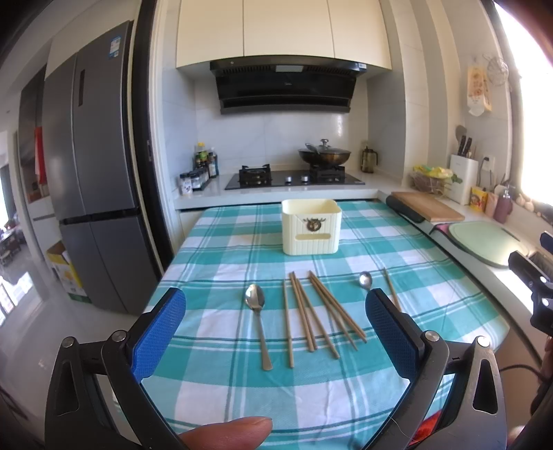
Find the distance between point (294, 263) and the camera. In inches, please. 22.1
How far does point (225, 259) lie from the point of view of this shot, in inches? 23.3
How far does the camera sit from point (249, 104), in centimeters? 120.3
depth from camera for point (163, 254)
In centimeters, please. 100.5
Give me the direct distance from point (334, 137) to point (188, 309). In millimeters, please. 1452
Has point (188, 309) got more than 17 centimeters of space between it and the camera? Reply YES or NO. YES.
